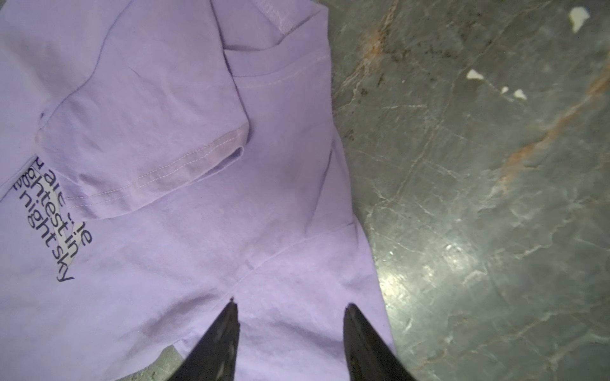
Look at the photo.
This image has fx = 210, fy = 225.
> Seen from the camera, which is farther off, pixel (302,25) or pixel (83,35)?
pixel (83,35)
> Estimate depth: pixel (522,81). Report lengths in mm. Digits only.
114
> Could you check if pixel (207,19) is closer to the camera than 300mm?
yes
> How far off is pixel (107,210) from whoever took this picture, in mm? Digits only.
188
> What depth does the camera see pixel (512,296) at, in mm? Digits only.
127
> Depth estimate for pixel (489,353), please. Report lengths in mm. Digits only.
133
